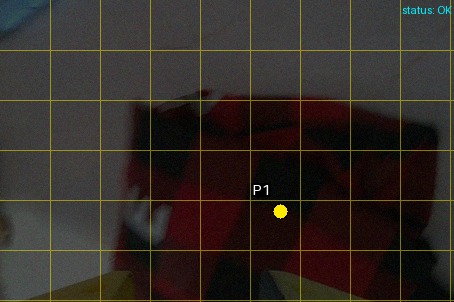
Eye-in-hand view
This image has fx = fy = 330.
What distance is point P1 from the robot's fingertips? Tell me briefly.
Distance from the claw tips to point P1 is estimated at 0.098 m.
